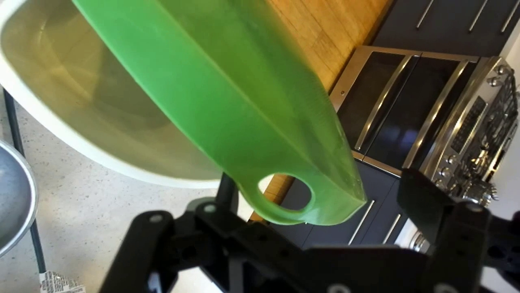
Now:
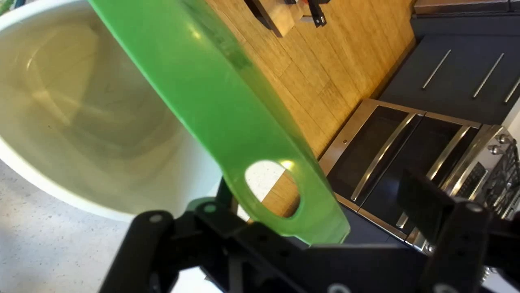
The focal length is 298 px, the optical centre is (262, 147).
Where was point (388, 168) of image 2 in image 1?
[388, 115]
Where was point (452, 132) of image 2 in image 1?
[450, 69]
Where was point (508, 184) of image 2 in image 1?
[505, 115]
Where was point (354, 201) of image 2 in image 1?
[358, 150]
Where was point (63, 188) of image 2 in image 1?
[120, 159]
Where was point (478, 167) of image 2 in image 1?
[479, 101]
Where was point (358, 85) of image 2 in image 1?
[351, 33]
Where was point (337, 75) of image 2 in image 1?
[329, 24]
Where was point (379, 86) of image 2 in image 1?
[371, 31]
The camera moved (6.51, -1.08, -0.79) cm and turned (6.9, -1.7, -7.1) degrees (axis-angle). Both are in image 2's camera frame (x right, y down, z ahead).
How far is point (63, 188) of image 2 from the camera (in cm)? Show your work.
Same point in image 1: (120, 159)
Lens distortion: small
With the camera's turn undone = (120, 159) rotated by (-6.9, 1.7, 7.1) degrees = (127, 178)
Parallax in x = 127 - 63 = 64 px
Pixels from centre = 127 - 262 = -135 px
Depth = (focal length * move right - pixels from centre * move ahead) / parallax = (298 * 6.51 - (-135) * (-0.79)) / 64 = (1939.98 - 106.65) / 64 = 1833.33 / 64 = 28.6 cm
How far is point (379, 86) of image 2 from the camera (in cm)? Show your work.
Same point in image 1: (371, 31)
Lens distortion: small
With the camera's turn undone = (371, 31) rotated by (-6.9, 1.7, 7.1) degrees = (388, 84)
Parallax in x = 388 - 379 = 9 px, too small to triangulate
Depth ≈ 227.5 cm
